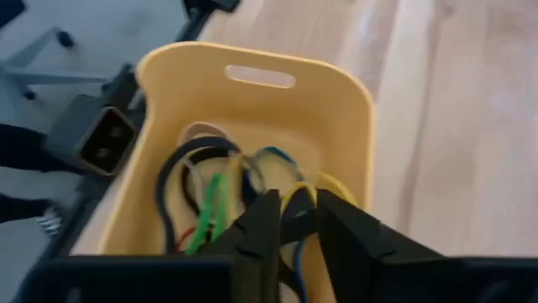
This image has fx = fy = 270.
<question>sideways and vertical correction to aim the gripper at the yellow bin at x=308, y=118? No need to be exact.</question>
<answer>right: 18 mm, up: 8 mm</answer>
